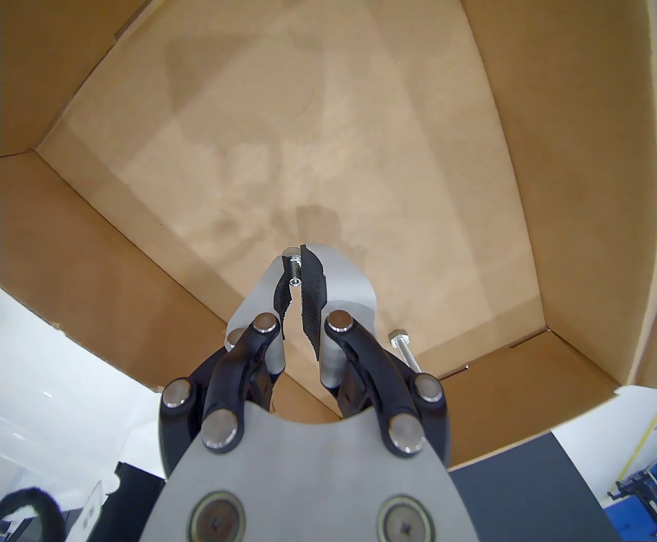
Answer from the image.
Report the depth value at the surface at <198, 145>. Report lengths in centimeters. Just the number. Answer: 12.0
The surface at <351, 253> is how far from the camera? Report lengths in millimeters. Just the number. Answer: 152
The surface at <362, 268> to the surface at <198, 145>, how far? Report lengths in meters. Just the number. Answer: 0.112
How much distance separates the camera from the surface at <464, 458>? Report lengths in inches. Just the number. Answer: 6.6
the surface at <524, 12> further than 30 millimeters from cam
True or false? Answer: true
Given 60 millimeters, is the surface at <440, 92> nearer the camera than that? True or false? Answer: false
